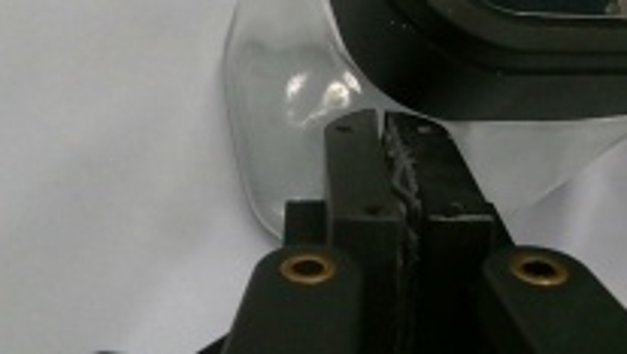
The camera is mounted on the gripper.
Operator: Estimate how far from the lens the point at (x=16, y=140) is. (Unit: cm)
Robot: 14.9
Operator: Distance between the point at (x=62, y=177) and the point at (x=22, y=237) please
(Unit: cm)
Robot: 1.6
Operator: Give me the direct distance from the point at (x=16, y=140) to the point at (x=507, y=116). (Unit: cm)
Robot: 10.9
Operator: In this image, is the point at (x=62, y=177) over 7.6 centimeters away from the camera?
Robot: Yes
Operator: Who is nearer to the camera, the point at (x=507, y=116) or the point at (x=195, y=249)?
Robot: point at (x=507, y=116)
